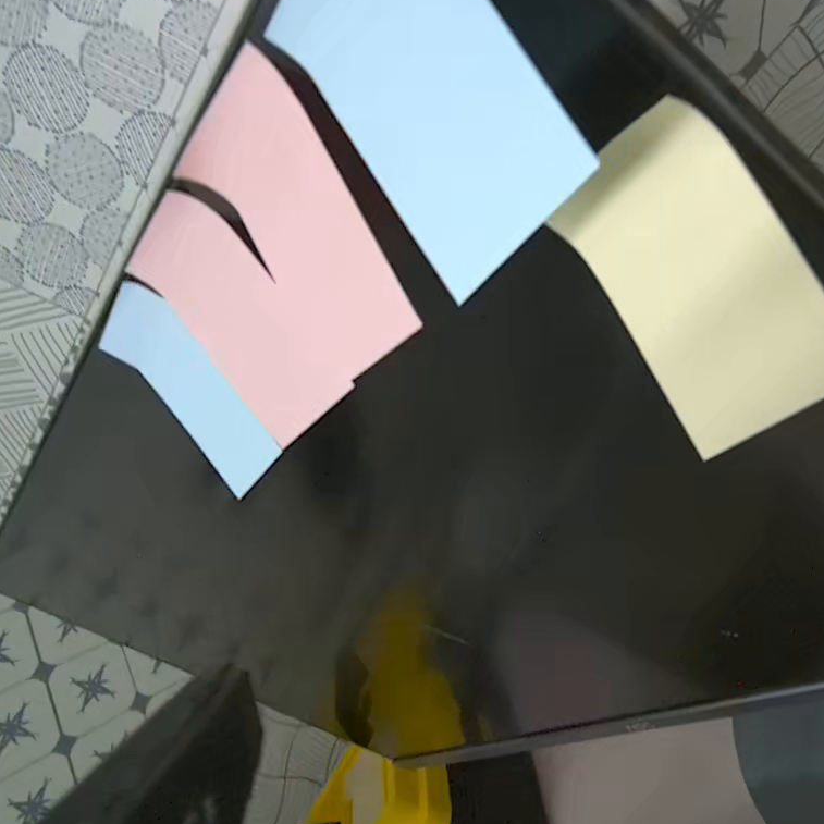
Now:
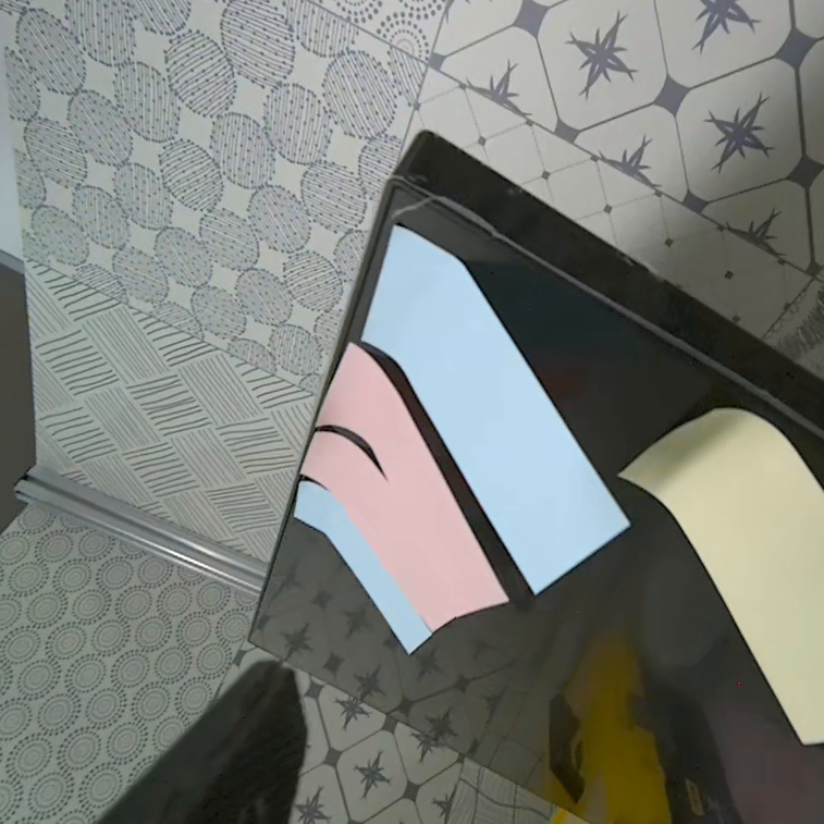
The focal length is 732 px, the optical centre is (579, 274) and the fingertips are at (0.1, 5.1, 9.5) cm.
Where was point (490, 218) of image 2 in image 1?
out of view
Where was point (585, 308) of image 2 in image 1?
out of view
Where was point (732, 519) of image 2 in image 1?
[661, 250]
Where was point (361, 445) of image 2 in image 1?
[223, 210]
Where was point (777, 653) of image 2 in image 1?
[691, 376]
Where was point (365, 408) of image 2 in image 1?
[242, 147]
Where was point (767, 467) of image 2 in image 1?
[708, 172]
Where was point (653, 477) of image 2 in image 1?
[582, 211]
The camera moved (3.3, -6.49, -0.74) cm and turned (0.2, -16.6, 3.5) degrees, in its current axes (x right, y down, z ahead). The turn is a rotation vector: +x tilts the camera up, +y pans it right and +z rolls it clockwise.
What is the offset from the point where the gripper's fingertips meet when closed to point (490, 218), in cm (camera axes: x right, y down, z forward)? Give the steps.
Same point in image 1: out of view, so can't triangulate
Depth by eye ≈ 14.8 cm
Right of the camera = (x − centre x) × depth / focal length = (490 − 579) × 14.8 / 732 = -1.8 cm
Down from the camera = (y − centre y) × depth / focal length = (218 − 274) × 14.8 / 732 = -1.1 cm
From the fingertips = (right, down, depth) − fingertips = (-1.8, -1.1, 14.8) − (0.1, 5.1, 9.5) = (-1.9, -6.2, 5.3) cm
Between the fingers? no
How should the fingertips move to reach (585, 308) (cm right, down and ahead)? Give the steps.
Same point in image 1: out of view, so can't triangulate
Depth by eye ≈ 15.4 cm
Right of the camera = (x − centre x) × depth / focal length = (585 − 579) × 15.4 / 732 = 0.1 cm
Down from the camera = (y − centre y) × depth / focal length = (308 − 274) × 15.4 / 732 = 0.7 cm
From the fingertips = (right, down, depth) − fingertips = (0.1, 0.7, 15.4) − (0.1, 5.1, 9.5) = (0.0, -4.4, 5.9) cm
Between the fingers? no
